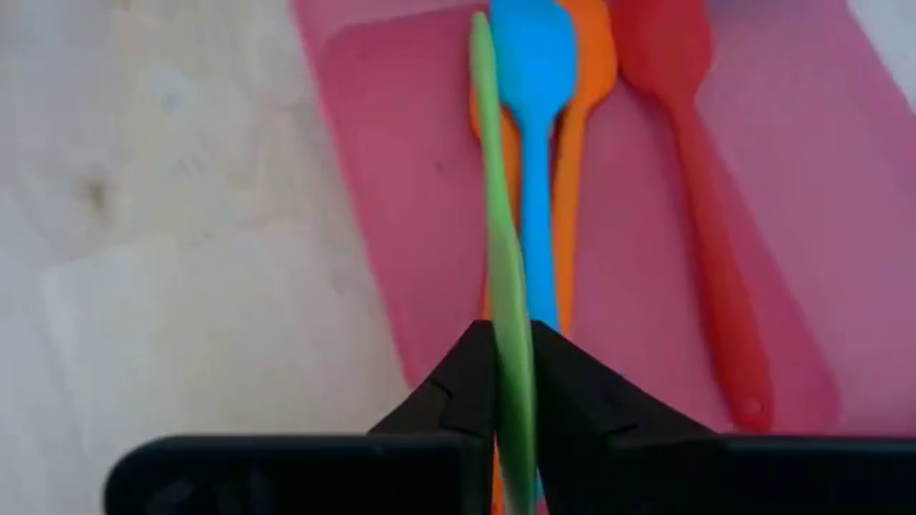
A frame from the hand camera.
**Question:** gripper to the orange spatula seen at [578, 116]: go left or go right?
**Answer:** Right.

**Question:** Which gripper-frame move puts the fingers right at the blue spatula seen at [534, 129]?
**Answer:** Right 2 cm, up 4 cm and forward 10 cm.

**Question:** Give the straight-line distance between the red spatula seen at [699, 170] and the tool tip.
**Answer:** About 15 cm.

